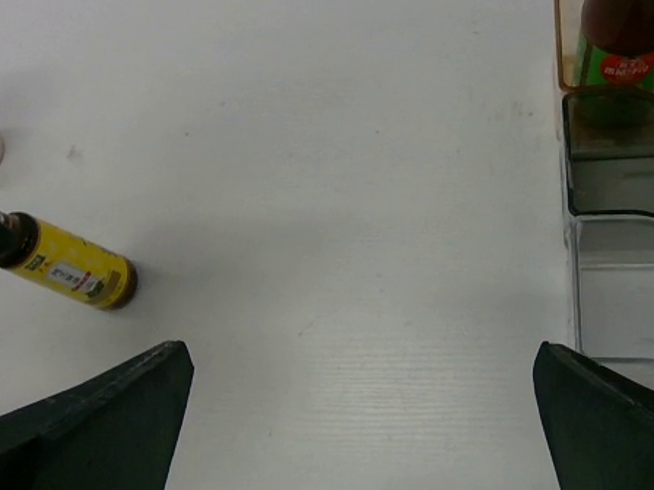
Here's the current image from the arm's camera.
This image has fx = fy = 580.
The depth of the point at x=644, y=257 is 0.343 m.
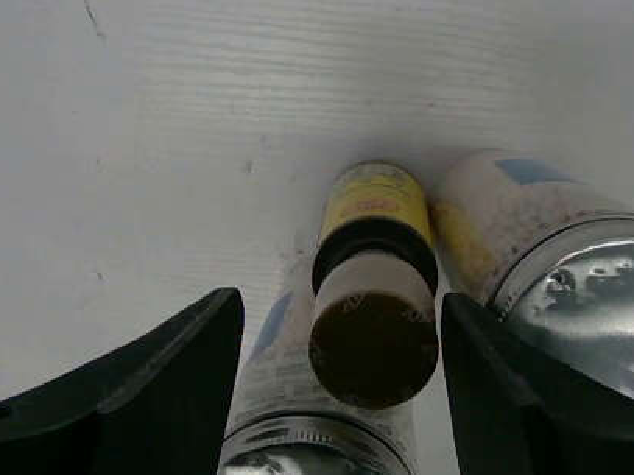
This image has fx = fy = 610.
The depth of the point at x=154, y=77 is 0.265 m.
